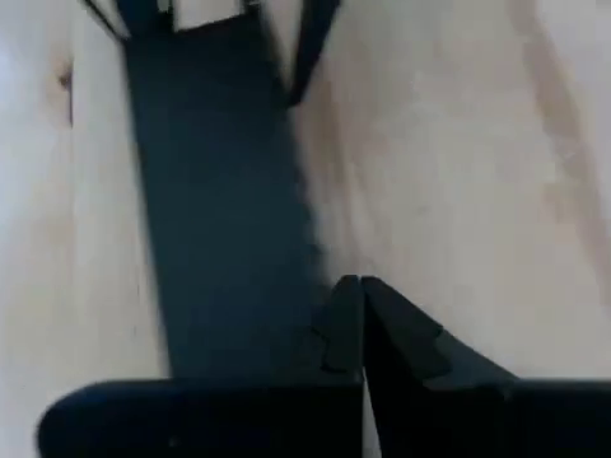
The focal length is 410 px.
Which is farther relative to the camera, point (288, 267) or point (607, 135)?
point (607, 135)

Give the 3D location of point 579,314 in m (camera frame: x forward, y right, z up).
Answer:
(0.158, 0.110, -0.034)

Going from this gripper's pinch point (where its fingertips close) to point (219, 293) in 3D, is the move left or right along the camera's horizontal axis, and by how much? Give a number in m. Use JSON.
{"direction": "left", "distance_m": 0.042}

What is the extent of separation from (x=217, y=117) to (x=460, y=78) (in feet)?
0.403

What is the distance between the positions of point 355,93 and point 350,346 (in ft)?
0.512

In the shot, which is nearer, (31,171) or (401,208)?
(401,208)

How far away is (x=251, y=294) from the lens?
0.399ft

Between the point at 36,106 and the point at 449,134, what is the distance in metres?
0.204

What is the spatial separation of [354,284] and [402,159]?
0.105 metres

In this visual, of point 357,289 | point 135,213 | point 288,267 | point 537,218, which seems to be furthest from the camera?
point 135,213

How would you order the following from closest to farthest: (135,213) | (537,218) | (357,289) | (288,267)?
(357,289), (288,267), (537,218), (135,213)

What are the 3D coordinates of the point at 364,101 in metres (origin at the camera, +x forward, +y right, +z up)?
(0.196, 0.028, 0.061)

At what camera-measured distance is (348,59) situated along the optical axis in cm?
20.4

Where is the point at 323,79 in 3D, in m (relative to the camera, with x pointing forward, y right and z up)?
(0.201, 0.009, 0.073)

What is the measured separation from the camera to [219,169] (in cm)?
13.3

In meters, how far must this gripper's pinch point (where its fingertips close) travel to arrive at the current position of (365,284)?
0.013

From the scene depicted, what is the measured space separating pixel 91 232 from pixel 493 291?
0.579 feet

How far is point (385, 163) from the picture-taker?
0.186 m

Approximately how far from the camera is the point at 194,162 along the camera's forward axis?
0.134m

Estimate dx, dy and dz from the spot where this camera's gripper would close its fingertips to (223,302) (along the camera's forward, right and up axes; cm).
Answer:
(1.4, -4.0, -0.3)

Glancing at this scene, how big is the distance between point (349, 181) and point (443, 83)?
0.068 metres

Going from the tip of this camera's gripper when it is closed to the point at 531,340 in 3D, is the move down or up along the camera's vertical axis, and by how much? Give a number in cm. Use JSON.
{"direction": "down", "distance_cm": 2.5}

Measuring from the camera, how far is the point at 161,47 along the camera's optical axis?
0.487 feet

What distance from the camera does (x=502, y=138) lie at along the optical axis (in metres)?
0.183

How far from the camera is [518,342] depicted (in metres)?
0.158

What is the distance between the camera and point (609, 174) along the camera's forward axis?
0.173 metres
